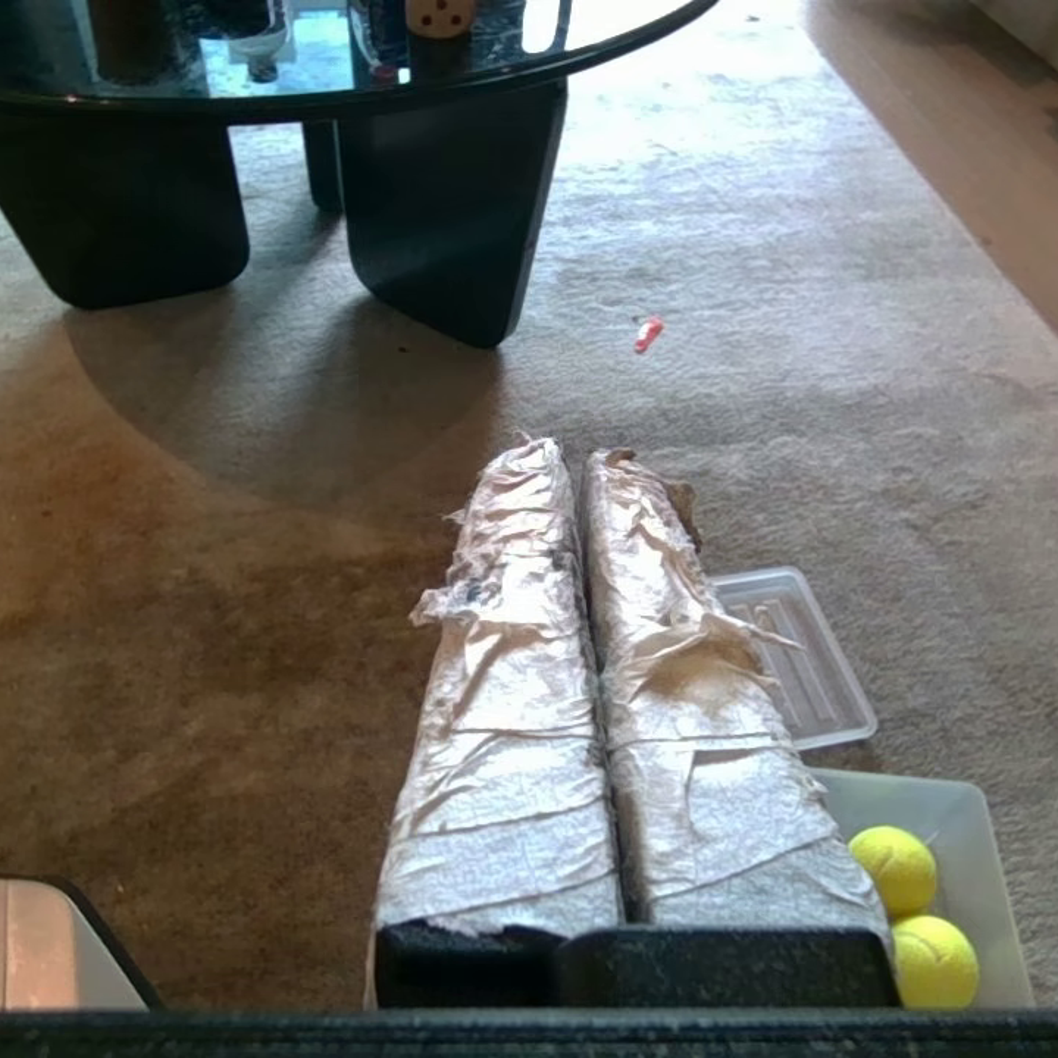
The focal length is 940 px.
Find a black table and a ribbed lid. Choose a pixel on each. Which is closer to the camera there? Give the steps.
Black table: pixel (282, 80), depth ≈ 64.9 cm
Ribbed lid: pixel (797, 663), depth ≈ 85.9 cm
Compare the depths: 64.9 < 85.9
Closer to the camera: black table
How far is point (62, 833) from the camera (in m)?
0.75
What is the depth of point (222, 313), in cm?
118.4
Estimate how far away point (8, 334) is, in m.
1.15
